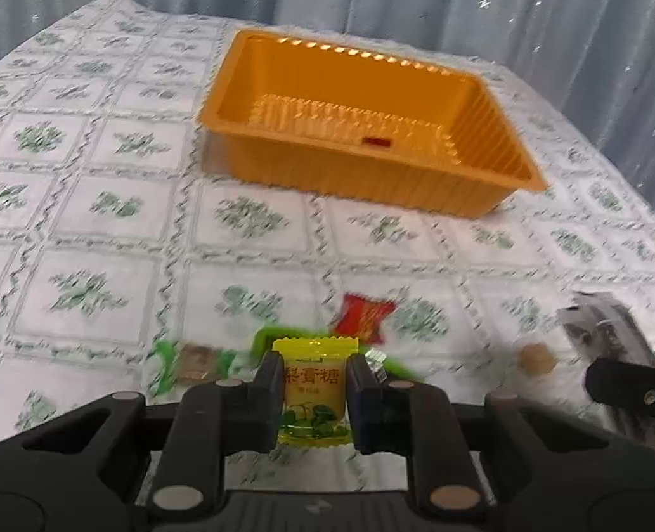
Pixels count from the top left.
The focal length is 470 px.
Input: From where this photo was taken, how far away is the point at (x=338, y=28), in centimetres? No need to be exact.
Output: ~77 centimetres
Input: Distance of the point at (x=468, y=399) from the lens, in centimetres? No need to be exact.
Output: ~26 centimetres
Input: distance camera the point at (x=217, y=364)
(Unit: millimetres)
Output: ~233 millimetres
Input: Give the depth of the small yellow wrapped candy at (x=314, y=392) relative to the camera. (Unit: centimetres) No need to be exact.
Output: ~14 centimetres
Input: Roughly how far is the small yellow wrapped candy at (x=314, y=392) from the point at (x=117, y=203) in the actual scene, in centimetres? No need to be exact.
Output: ~25 centimetres
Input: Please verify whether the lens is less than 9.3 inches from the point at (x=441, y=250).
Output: nope
